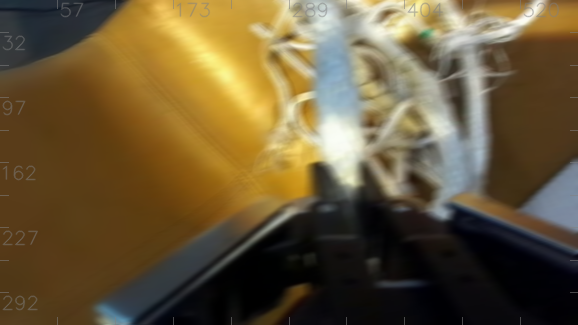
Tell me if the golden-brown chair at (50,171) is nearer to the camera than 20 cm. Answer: No
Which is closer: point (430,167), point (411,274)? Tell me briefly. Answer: Point (411,274) is closer.
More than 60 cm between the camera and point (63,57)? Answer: No
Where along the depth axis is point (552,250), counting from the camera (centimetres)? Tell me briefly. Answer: Maybe 10.9 cm.
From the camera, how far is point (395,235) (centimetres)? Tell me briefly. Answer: Depth: 12.0 cm.
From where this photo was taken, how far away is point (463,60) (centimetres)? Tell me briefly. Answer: Point (463,60) sits about 31.2 cm away.
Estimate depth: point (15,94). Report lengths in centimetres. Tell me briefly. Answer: That's 31.0 cm.
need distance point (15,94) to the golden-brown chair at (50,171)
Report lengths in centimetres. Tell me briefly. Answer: My estimate is 7.1 cm.
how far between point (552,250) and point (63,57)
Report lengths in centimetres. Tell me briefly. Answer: Around 38.3 cm.
